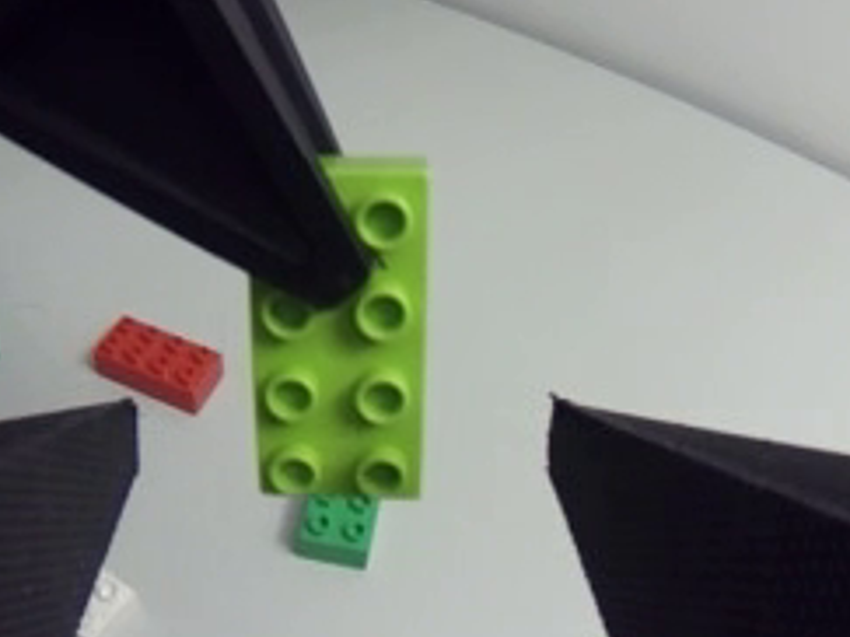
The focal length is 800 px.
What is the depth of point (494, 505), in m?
0.369
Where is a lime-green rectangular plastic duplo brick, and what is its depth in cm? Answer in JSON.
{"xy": [355, 383], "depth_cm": 13.6}
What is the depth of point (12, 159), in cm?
56.6
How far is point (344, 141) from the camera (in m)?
0.610
